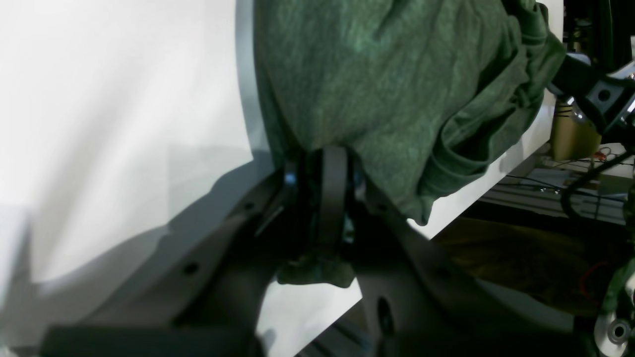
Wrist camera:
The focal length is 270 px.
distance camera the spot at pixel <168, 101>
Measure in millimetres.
Its depth is about 91 mm.

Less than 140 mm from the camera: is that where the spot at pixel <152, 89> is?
Yes.

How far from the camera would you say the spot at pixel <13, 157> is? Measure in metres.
It's about 0.069 m away.

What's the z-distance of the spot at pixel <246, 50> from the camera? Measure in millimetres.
105 mm.

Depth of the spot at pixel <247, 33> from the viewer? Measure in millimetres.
About 104 mm.

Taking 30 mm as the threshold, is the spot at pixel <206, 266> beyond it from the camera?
Yes.

